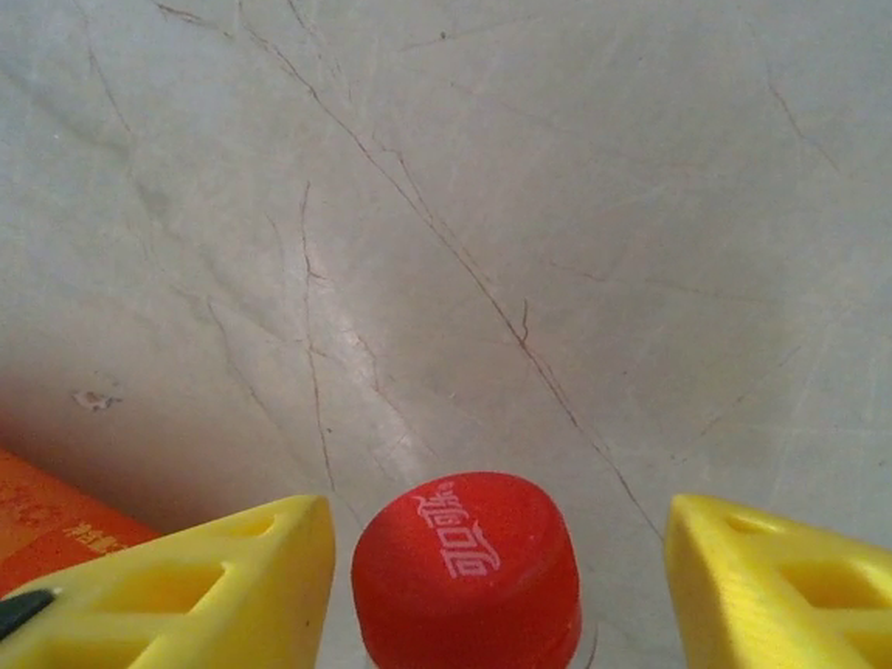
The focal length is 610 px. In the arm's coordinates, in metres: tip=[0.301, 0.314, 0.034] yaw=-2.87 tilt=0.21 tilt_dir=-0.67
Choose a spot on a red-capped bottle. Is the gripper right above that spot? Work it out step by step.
Red-capped bottle: at (466, 564)
Going straight down, the gripper lands at: (498, 528)
Gap right in the picture ~ -0.003 m
Gap up in the picture ~ 0.003 m
Picture right, in the arm's axes = (cos(yaw), sin(yaw)) = (cos(-2.87), sin(-2.87)) = (-0.963, -0.268)
Picture up, in the arm's axes = (-sin(yaw), cos(yaw)) = (0.268, -0.963)
Move = gap right * picture right + gap up * picture up = -0.003 * (-0.963, -0.268) + 0.003 * (0.268, -0.963) = (0.004, -0.002) m
New position = tip + move = (0.301, 0.314) + (0.004, -0.002) = (0.305, 0.312) m
Length of the move = sqrt(0.004**2 + (-0.002)**2) = 0.004 m
Lined up (within 0.02 m)? 0.004 < 0.02, so yes
